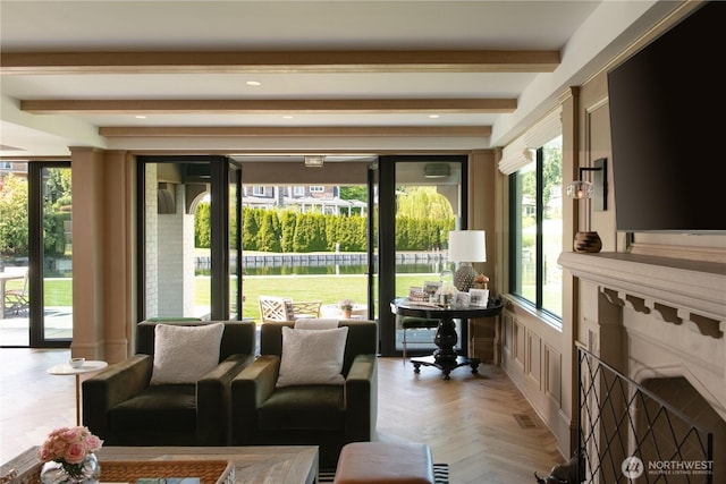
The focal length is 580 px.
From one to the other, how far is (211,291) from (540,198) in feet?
12.7

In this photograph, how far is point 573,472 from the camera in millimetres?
3281

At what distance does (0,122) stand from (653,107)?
493cm

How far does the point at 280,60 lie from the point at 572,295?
94.6 inches

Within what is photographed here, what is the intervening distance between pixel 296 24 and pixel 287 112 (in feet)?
6.27

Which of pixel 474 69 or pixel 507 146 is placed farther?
pixel 507 146

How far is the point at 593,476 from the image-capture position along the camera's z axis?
118 inches

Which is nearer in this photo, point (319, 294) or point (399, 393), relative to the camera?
point (399, 393)

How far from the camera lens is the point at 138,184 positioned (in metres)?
6.90

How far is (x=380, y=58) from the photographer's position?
3.51 metres

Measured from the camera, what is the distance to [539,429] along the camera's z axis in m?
4.40

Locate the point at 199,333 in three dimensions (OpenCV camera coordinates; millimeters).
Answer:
(-1196, 671, 4207)

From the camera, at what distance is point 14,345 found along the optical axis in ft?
24.2

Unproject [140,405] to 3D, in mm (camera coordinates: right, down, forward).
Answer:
(-1413, 1036, 3654)

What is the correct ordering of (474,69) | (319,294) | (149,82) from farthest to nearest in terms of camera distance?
(319,294)
(149,82)
(474,69)

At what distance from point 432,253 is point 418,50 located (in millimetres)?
3662

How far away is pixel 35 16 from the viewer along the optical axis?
118 inches

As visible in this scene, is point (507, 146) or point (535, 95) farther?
point (507, 146)

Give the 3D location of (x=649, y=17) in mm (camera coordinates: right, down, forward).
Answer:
(1222, -958, 2459)

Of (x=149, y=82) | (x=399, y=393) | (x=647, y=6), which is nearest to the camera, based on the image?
(x=647, y=6)

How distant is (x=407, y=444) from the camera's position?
2977 mm

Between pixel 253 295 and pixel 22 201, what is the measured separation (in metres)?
5.99

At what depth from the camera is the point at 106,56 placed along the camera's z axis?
3549mm
